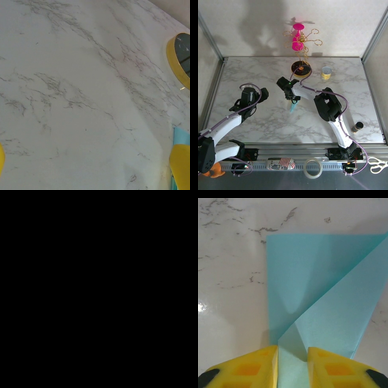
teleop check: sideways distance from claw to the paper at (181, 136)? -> right 175 mm
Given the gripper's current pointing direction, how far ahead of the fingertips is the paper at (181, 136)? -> approx. 167 mm
